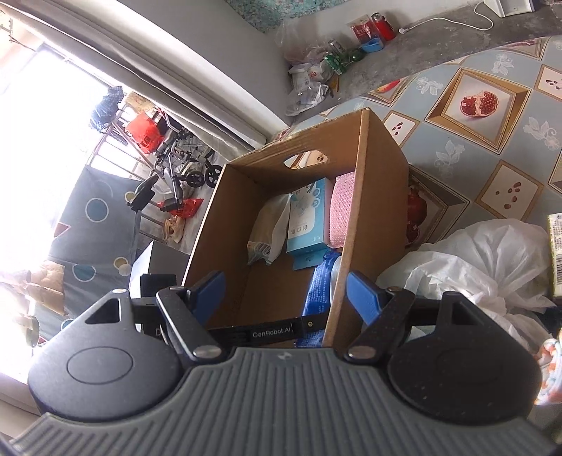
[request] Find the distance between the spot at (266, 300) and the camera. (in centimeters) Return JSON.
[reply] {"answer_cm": 40.3}
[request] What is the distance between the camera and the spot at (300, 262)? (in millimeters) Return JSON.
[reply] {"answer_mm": 389}
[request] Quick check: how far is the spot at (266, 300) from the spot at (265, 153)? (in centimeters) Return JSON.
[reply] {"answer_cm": 23.5}
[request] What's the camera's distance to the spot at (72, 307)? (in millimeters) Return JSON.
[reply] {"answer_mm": 1593}
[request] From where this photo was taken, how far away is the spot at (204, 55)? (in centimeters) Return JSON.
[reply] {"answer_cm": 119.8}
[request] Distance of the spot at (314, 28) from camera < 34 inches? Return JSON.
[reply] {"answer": false}
